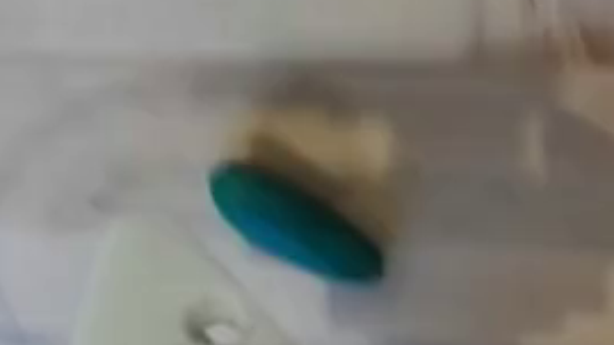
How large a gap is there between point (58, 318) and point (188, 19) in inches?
6.20

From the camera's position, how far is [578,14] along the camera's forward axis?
38.9 cm

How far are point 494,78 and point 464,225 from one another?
7.1 centimetres

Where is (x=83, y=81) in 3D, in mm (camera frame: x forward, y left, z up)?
(404, 109, 45)

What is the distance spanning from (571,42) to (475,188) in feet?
0.272

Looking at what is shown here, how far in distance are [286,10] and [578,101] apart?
0.146 metres

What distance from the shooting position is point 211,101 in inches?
15.76

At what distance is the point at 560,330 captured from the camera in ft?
1.296

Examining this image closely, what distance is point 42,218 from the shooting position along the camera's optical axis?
1.334ft

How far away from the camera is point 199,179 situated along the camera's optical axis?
40.2 cm

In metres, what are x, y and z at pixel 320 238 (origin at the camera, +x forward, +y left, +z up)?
(0.370, -0.006, -0.029)

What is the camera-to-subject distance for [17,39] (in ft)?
1.329

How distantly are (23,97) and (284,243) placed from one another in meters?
0.149

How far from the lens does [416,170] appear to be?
396 millimetres

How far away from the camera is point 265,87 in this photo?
1.308ft

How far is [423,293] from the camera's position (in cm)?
39.8

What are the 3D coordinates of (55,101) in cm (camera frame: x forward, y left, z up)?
(40.5, 12.2, 3.5)

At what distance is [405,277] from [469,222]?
0.131 ft
